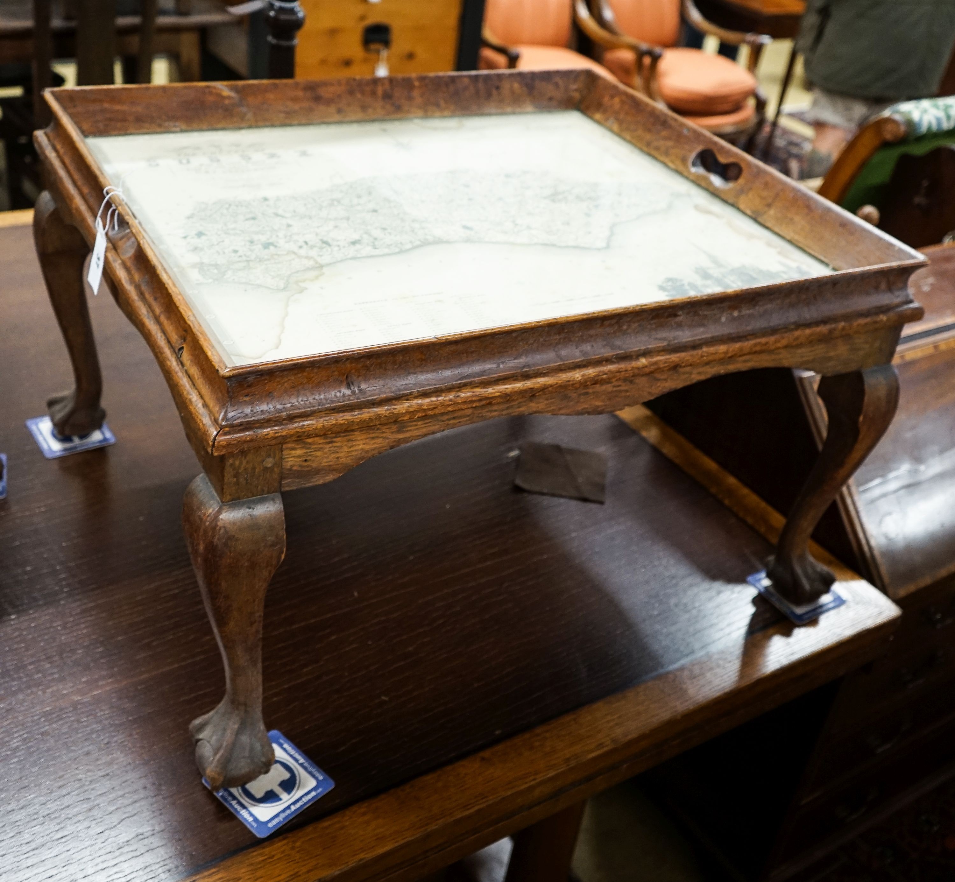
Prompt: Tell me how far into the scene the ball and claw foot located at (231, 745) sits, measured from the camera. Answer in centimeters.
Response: About 127.8 centimeters

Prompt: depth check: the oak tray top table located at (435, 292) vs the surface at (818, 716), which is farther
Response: The surface at (818, 716)

